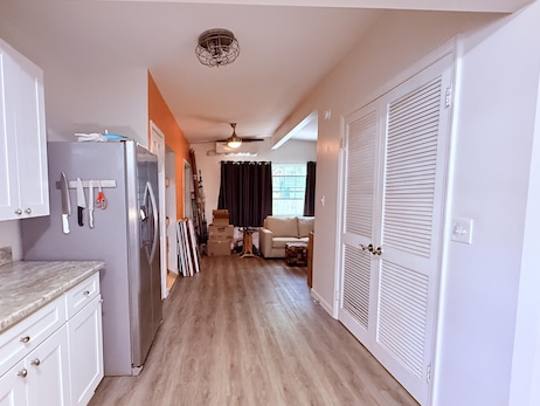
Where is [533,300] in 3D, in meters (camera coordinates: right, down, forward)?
(1.06, 0.41, 1.38)

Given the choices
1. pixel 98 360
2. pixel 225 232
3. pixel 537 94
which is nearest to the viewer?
pixel 537 94

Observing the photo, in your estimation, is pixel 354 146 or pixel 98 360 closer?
pixel 98 360

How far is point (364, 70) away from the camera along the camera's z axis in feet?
9.07

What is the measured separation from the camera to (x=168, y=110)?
14.0 ft

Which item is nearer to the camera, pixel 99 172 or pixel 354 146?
pixel 99 172

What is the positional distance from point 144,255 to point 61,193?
2.30 feet

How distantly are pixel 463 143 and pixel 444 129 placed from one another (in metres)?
0.17

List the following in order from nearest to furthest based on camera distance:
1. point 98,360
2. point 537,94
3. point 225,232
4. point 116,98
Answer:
point 537,94 < point 98,360 < point 116,98 < point 225,232

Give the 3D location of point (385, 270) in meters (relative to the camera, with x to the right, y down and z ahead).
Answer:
(0.83, 0.51, 2.35)

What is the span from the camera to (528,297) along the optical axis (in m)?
1.38

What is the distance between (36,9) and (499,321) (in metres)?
3.14

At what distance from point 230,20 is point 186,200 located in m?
4.59

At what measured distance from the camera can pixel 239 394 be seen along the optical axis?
1.91 metres

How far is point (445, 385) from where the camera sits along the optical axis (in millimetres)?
1729

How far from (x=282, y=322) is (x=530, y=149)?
7.95ft

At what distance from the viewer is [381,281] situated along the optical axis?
2378mm

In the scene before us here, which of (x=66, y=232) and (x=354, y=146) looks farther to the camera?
(x=354, y=146)

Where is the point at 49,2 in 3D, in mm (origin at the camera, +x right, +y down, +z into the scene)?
(-1409, -1265, 1843)

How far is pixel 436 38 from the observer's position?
1.93 m

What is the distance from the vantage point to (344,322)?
9.95 ft

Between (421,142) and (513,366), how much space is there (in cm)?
124

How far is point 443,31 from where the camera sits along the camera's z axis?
1877 millimetres
